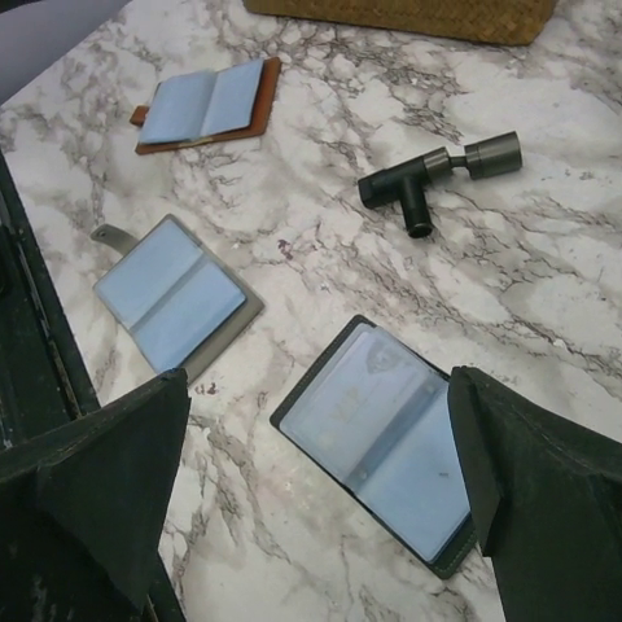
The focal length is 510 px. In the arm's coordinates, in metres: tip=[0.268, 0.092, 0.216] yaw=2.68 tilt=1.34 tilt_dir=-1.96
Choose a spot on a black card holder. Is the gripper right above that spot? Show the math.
Black card holder: at (461, 543)
Where the gripper would land: (427, 477)
Error right in the image ≈ 0.017 m
Error up in the image ≈ -0.038 m
Image right, in the arm's axes = (cos(yaw), sin(yaw)) = (cos(2.68), sin(2.68)) = (-0.895, 0.445)
Image up, in the arm's axes = (-sin(yaw), cos(yaw)) = (-0.445, -0.895)
Move = error right × image right + error up × image up = 0.017 × (-0.895, 0.445) + (-0.038) × (-0.445, -0.895) = (0.002, 0.042) m
Target = tip + move = (0.268, 0.092) + (0.002, 0.042) = (0.270, 0.134) m
Length of the move = √(0.002² + 0.042²) = 0.042 m
Lined up (within 0.02 m)? 0.042 ≥ 0.02, so no
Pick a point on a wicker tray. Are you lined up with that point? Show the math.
Wicker tray: at (511, 22)
Where the gripper would land: (427, 477)
Error right in the image ≈ 0.108 m
Error up in the image ≈ 0.358 m
Image right, in the arm's axes = (cos(yaw), sin(yaw)) = (cos(2.68), sin(2.68)) = (-0.895, 0.445)
Image up, in the arm's axes = (-sin(yaw), cos(yaw)) = (-0.445, -0.895)
Move = error right × image right + error up × image up = 0.108 × (-0.895, 0.445) + 0.358 × (-0.445, -0.895) = (-0.256, -0.272) m
Target = tip + move = (0.268, 0.092) + (-0.256, -0.272) = (0.012, -0.180) m
Length of the move = √((-0.256)² + (-0.272)²) = 0.374 m
Lined up (within 0.02 m)? 0.374 ≥ 0.02, so no
